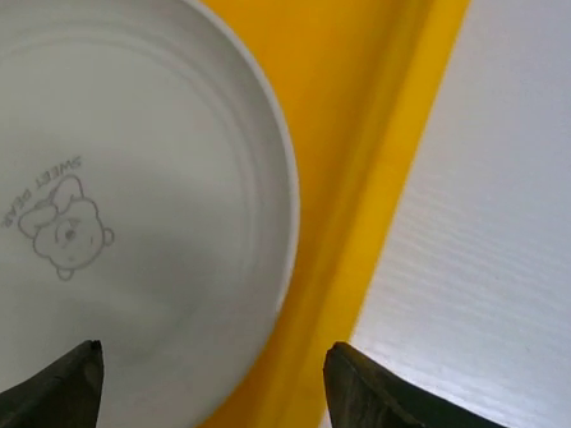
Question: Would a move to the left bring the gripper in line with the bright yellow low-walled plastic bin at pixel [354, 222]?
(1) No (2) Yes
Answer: 1

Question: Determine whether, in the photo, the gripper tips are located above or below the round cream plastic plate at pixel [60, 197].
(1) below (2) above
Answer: 1

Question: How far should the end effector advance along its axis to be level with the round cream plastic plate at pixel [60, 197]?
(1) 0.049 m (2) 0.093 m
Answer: 2

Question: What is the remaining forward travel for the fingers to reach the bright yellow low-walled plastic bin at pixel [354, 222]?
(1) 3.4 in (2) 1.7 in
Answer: 2

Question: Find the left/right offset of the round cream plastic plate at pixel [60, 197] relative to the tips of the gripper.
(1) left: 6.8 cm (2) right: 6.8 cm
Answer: 1

